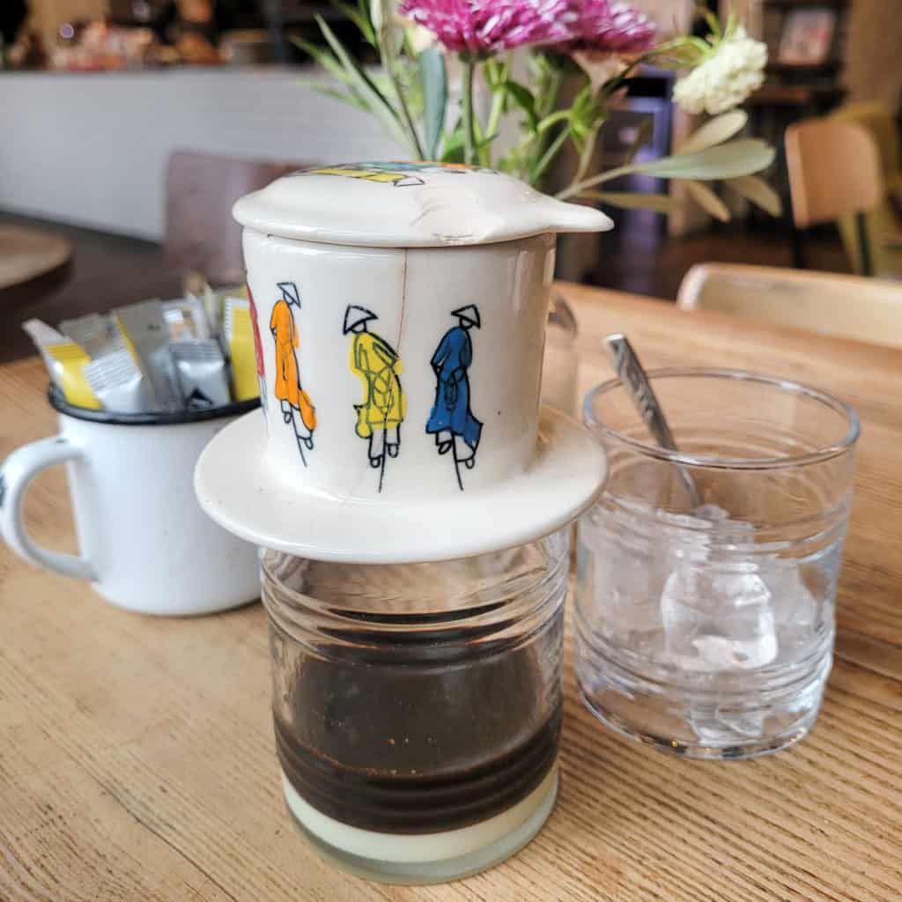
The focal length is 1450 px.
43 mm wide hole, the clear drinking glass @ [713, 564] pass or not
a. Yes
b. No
b. No
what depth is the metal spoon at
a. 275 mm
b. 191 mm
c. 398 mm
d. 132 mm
c. 398 mm
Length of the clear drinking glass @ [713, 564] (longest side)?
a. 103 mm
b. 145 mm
a. 103 mm
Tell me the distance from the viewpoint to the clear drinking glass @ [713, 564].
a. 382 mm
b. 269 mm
a. 382 mm
